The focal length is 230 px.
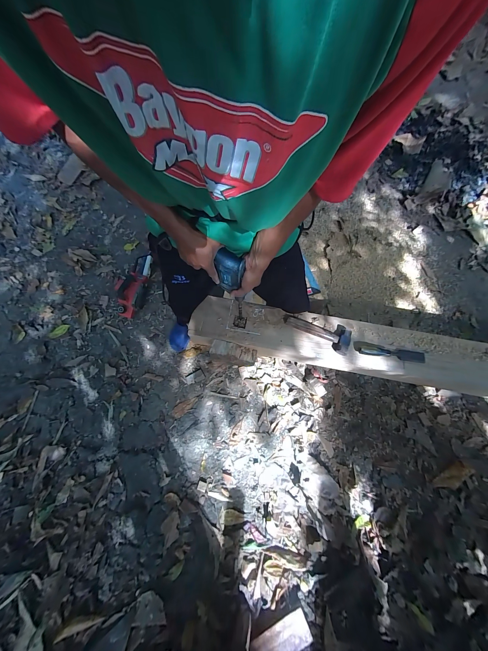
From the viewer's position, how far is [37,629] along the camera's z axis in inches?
32.16

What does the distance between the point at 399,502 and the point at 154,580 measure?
104.2 cm

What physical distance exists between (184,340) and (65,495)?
840mm

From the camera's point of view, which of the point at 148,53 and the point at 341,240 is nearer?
the point at 148,53

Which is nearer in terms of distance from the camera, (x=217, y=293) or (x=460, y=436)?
(x=217, y=293)

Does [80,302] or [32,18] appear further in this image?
[80,302]

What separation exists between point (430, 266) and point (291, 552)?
158.6cm

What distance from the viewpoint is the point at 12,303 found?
4.234 feet

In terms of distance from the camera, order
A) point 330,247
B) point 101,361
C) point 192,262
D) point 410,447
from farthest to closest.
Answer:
point 330,247, point 101,361, point 410,447, point 192,262

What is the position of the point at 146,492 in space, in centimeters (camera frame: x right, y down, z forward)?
(-43.0, 73.9, 100.9)

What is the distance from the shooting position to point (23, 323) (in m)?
1.258

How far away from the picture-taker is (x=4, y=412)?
1.127 m

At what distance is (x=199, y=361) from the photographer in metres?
1.188

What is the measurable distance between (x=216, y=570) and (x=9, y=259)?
1.940m

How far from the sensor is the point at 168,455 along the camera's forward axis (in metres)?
1.055

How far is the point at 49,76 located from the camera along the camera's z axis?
0.176 meters

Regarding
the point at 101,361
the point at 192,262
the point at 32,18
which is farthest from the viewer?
the point at 101,361

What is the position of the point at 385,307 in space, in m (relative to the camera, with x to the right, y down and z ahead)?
(0.776, -0.099, 1.250)

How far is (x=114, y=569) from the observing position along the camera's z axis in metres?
0.921

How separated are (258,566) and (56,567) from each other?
801 millimetres

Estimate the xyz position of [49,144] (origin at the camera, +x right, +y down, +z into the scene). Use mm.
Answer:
(-1360, -1262, 1593)

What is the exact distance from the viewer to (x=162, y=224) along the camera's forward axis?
0.437m

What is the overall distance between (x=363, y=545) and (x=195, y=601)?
69.2cm
